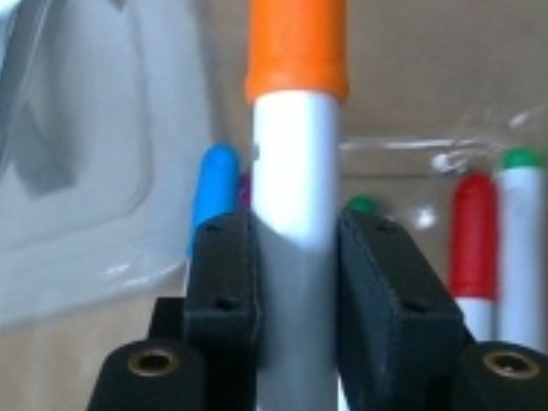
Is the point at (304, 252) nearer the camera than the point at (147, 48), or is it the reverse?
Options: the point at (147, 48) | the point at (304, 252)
the point at (304, 252)
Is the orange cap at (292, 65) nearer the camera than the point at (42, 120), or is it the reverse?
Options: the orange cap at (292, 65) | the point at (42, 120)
the orange cap at (292, 65)
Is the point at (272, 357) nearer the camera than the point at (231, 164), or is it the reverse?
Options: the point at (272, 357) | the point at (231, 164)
the point at (272, 357)
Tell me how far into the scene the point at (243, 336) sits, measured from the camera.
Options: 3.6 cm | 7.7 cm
7.7 cm
